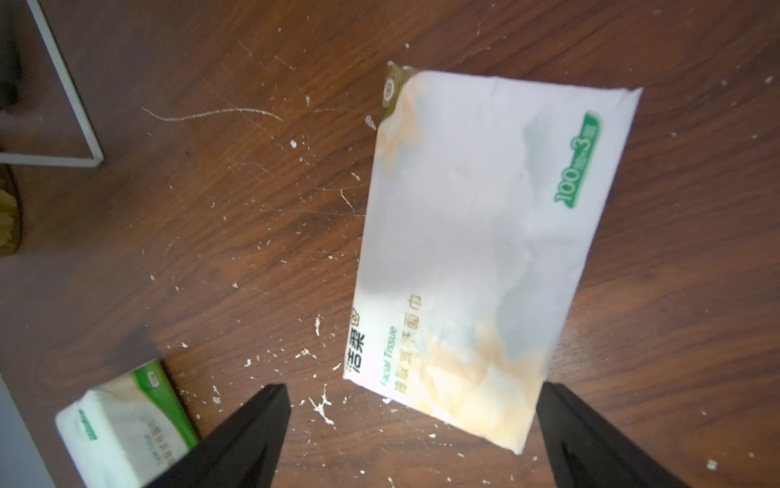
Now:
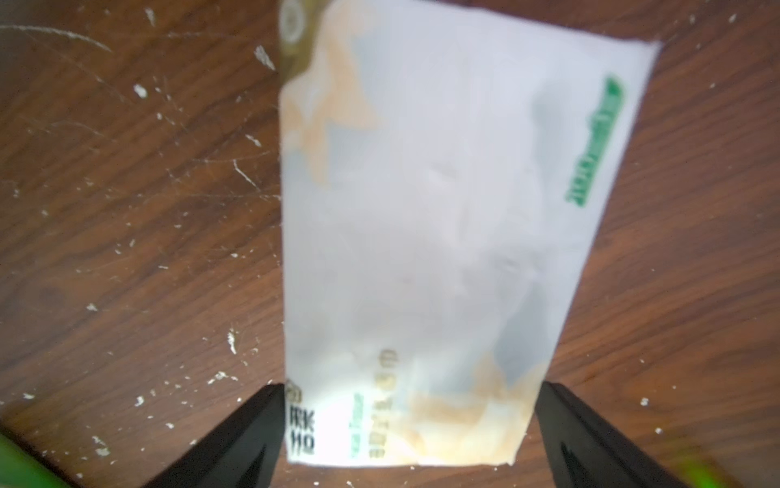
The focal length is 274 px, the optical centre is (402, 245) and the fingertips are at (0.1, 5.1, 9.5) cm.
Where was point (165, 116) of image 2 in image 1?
[304, 159]
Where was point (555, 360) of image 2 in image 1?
[598, 391]
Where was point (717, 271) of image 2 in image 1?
out of view
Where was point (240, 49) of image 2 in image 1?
[356, 117]
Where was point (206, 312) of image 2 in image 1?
[304, 298]
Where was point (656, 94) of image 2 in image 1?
[693, 143]
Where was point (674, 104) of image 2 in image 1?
[714, 152]
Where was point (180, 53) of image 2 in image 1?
[320, 121]
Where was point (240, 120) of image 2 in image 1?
[349, 163]
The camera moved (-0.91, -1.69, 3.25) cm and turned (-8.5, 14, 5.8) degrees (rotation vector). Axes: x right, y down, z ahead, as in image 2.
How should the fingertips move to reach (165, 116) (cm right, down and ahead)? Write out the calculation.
In image 1: (304, 159)
Lens distortion: small
Corrected for the turn = (304, 159) rotated by (8.5, -14, -5.8) degrees = (197, 112)
Parallax in x = 197 - 165 = 32 px
Pixels from centre = 197 - 402 = -205 px
Depth = (focal length * move right - pixels from centre * move ahead) / parallax = (274 * (-0.91) - (-205) * 3.25) / 32 = (-249.34 - (-666.25)) / 32 = 416.91 / 32 = 13.0 cm
Right of the camera ~ -11.4 cm
Down from the camera ~ -5.7 cm
Offset = (right, down, depth) - fingertips = (-11.4, -5.7, 13.0) - (0.1, 5.1, 9.5) = (-11.5, -10.8, 3.5) cm
Between the fingers? no
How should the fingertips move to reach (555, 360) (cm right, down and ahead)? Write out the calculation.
In image 1: (598, 391)
Lens distortion: small
Corrected for the turn = (598, 391) rotated by (8.5, -14, -5.8) degrees = (512, 314)
Parallax in y = 314 - 360 = -46 px
Pixels from centre = 314 - 245 = 69 px
Depth = (focal length * move down - pixels from centre * move ahead) / parallax = (274 * (-1.69) - 69 * 3.25) / (-46) = (-463.06 - 224.25) / (-46) = -687.31 / (-46) = 14.9 cm
Right of the camera ~ 8.3 cm
Down from the camera ~ 5.9 cm
Offset = (right, down, depth) - fingertips = (8.3, 5.9, 14.9) - (0.1, 5.1, 9.5) = (8.2, 0.8, 5.4) cm
Between the fingers? no
